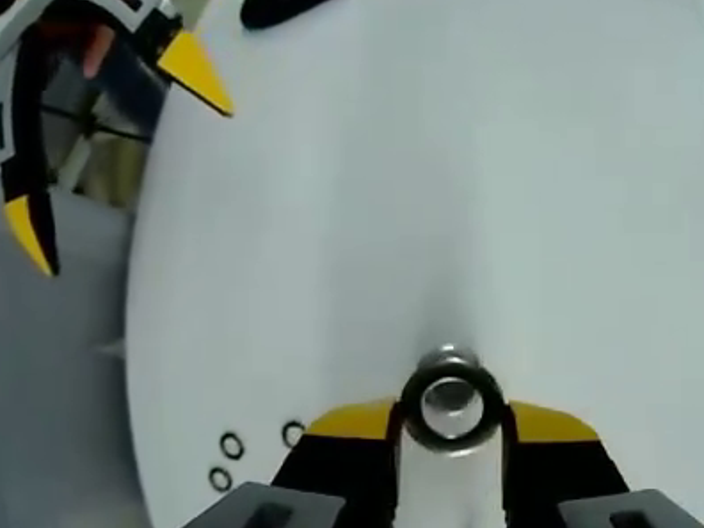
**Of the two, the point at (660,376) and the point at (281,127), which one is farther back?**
the point at (281,127)

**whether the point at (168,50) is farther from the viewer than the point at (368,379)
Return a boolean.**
false

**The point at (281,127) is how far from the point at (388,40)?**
10.8 cm

